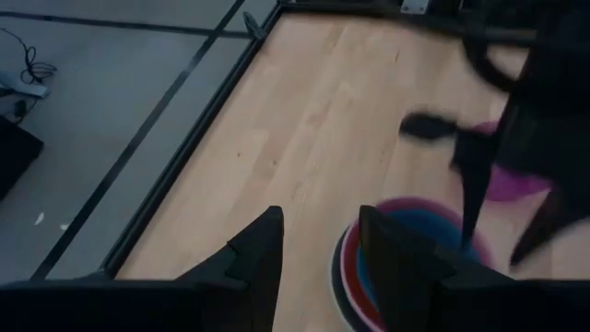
Operator: What's the depth to the spot at (122, 217)? Give it in feet. Number only.
Robot: 4.6
Operator: what is distance of the spot at (110, 133) to the camera
Give it in feet. Number only.
Robot: 5.6
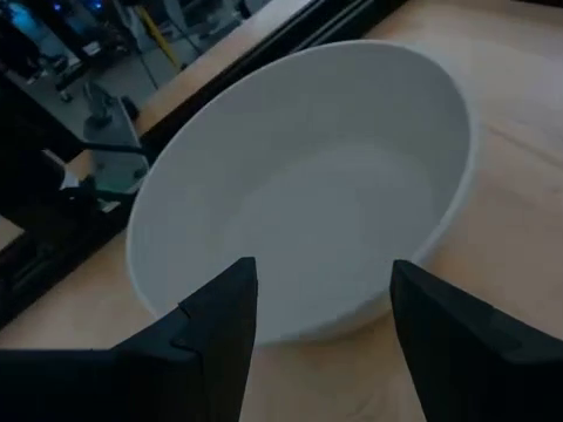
Operator: What's the depth to the spot at (511, 181)? Give it in feet. Number only.
Robot: 0.6
Operator: what is distance of the spot at (95, 202) to the camera
Give it in feet. Number only.
Robot: 1.0
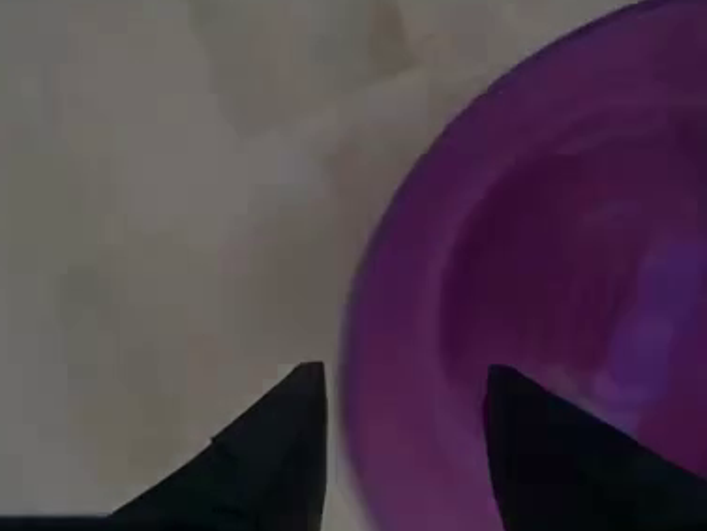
Operator: What's the depth to the spot at (550, 376)? Give it in feet. Number only.
Robot: 0.5
Operator: what is distance of the spot at (45, 235) to the camera
Give it in feet. Number only.
Robot: 0.5
